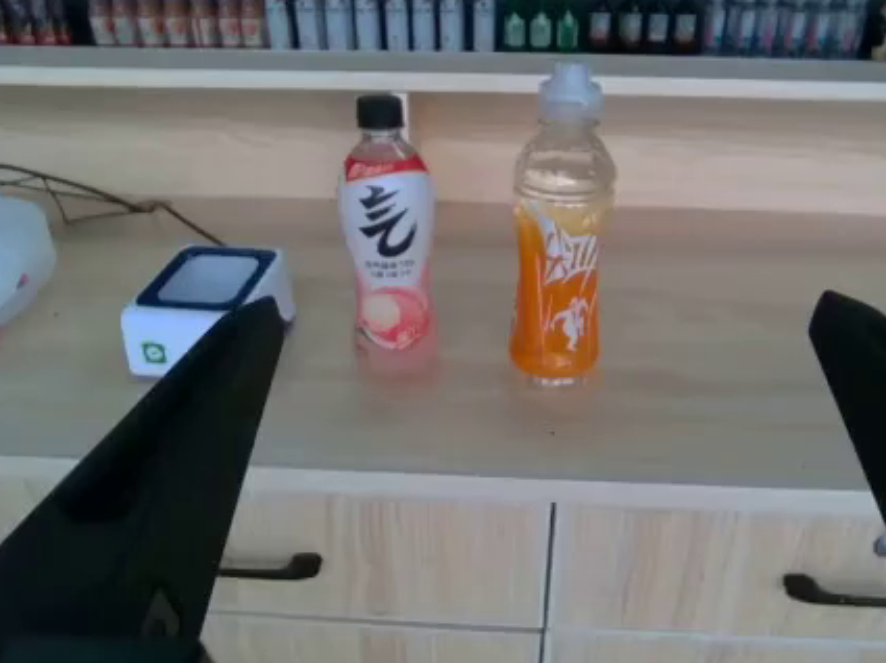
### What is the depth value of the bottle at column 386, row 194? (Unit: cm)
Approx. 43.0cm

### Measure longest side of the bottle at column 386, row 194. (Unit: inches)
Approx. 6.8in

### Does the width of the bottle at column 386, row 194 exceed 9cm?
No

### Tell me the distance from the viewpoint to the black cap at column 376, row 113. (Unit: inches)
Approx. 16.8in

